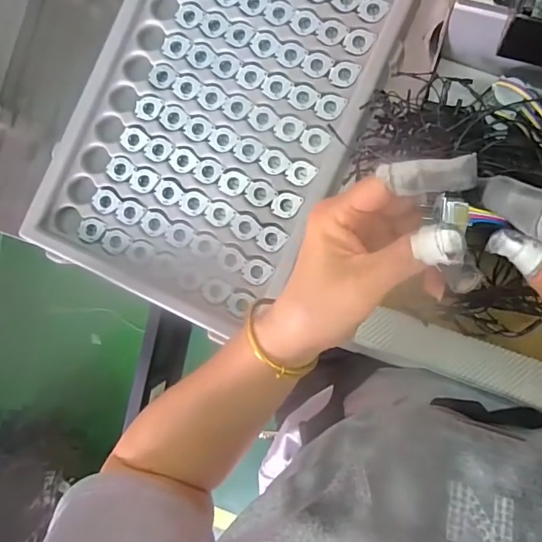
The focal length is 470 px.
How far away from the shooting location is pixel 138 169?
50.1 cm

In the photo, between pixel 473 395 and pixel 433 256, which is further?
pixel 473 395

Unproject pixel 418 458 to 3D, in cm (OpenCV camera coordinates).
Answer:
(7.6, 9.5, 24.7)

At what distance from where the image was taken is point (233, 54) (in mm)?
474

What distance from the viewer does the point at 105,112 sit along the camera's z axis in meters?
0.51

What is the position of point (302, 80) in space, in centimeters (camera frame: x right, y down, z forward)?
(3.3, -19.5, 45.8)

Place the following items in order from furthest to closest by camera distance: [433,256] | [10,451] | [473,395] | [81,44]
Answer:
1. [10,451]
2. [81,44]
3. [473,395]
4. [433,256]

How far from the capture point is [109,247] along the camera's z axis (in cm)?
51.3

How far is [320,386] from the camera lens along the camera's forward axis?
510mm

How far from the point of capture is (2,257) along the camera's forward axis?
33.46 inches

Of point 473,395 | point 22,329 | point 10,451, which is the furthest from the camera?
point 22,329

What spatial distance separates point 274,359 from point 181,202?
10.41 inches

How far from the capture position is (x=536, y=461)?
24.8 cm

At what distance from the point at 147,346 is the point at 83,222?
21.0cm

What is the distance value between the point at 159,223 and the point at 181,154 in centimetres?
7.5

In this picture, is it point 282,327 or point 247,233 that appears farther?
point 247,233

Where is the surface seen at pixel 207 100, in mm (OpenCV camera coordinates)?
(-66, -180, 482)

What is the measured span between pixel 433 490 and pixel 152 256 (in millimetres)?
356

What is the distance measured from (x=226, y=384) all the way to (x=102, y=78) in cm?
36.6

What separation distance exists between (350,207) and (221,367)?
0.476 feet

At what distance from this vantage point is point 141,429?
352 mm

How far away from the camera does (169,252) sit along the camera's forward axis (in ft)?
1.63
